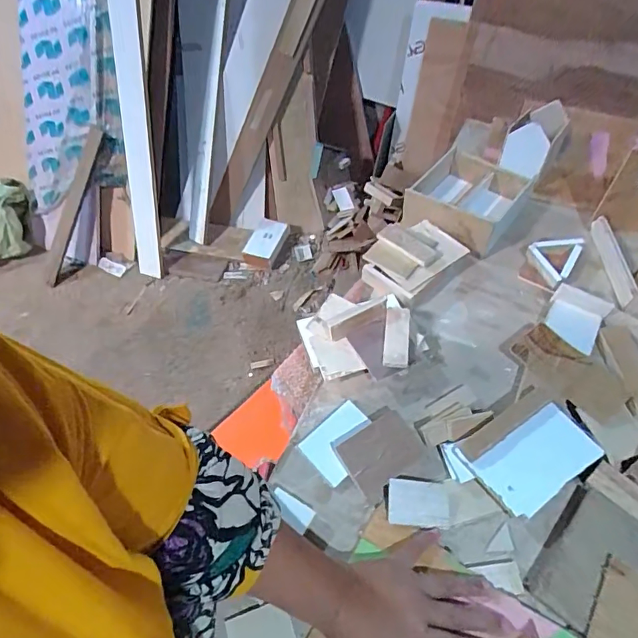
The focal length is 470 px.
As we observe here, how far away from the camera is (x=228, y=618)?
451 millimetres

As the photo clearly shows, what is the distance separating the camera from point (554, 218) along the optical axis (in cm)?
75.6

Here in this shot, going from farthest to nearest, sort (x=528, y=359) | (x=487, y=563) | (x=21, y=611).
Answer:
(x=528, y=359)
(x=487, y=563)
(x=21, y=611)

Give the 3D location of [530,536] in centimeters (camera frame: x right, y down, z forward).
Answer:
(21.9, 22.6, 48.9)

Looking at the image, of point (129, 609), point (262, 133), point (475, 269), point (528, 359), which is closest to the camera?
point (129, 609)

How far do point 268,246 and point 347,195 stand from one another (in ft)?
1.049

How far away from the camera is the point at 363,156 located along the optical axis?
5.656 ft

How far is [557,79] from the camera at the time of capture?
3.752 feet

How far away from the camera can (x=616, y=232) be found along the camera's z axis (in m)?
0.731

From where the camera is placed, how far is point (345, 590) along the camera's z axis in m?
0.418

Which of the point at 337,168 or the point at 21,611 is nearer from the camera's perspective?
the point at 21,611

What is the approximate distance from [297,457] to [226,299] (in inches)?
43.64

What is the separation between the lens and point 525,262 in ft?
2.314

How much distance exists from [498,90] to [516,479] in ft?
3.488

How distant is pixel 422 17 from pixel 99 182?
108.7 cm

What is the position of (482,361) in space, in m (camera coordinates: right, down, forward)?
(0.213, 0.057, 0.620)

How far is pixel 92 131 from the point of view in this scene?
1.416 metres

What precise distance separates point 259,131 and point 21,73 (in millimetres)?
723

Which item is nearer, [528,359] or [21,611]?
[21,611]

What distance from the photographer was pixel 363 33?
1720 mm

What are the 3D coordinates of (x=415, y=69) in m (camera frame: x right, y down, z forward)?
(0.282, -0.736, 1.416)

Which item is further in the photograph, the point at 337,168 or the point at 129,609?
the point at 337,168

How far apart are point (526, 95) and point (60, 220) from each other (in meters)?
1.466
